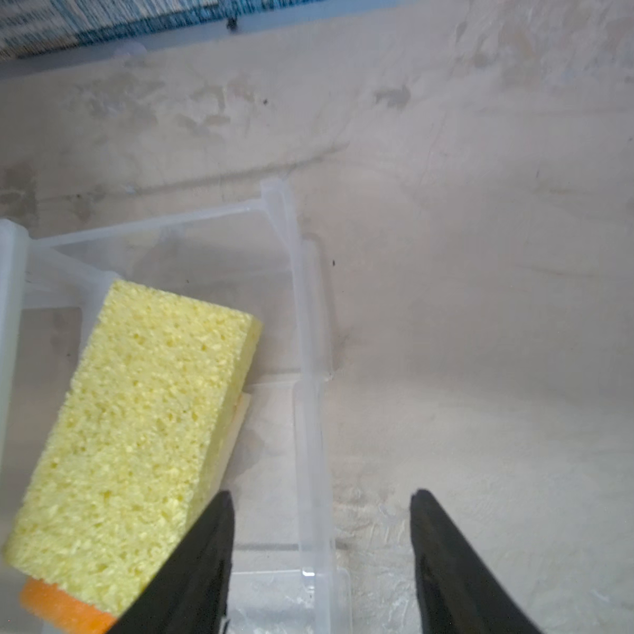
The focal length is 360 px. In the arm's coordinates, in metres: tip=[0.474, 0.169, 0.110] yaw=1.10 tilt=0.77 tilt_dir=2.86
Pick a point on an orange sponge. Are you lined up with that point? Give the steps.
Orange sponge: at (63, 608)
Going straight down, the gripper lands at: (355, 474)
Gap right in the image ~ -0.125 m
Gap up in the image ~ -0.051 m
Image right, in the arm's axes = (cos(yaw), sin(yaw)) = (cos(1.10), sin(1.10)) = (0.454, 0.891)
Image up, in the arm's axes = (-sin(yaw), cos(yaw)) = (-0.891, 0.454)
Move = gap right * image right + gap up * image up = -0.125 * (0.454, 0.891) + (-0.051) * (-0.891, 0.454) = (-0.011, -0.135) m
Target = tip + move = (0.474, 0.169) + (-0.011, -0.135) = (0.463, 0.034) m
Length of the move = sqrt((-0.011)**2 + (-0.135)**2) = 0.135 m
Lined up (within 0.02 m)? 0.135 >= 0.02, so no
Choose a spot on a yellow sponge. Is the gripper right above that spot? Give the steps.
Yellow sponge: at (141, 439)
Going straight down, the gripper lands at: (355, 474)
Gap right in the image ~ -0.089 m
Gap up in the image ~ 0.015 m
Image right, in the arm's axes = (cos(yaw), sin(yaw)) = (cos(1.10), sin(1.10)) = (0.454, 0.891)
Image up, in the arm's axes = (-sin(yaw), cos(yaw)) = (-0.891, 0.454)
Move = gap right * image right + gap up * image up = -0.089 * (0.454, 0.891) + 0.015 * (-0.891, 0.454) = (-0.054, -0.072) m
Target = tip + move = (0.474, 0.169) + (-0.054, -0.072) = (0.420, 0.097) m
Length of the move = sqrt((-0.054)**2 + (-0.072)**2) = 0.090 m
Lined up (within 0.02 m)? 0.090 >= 0.02, so no
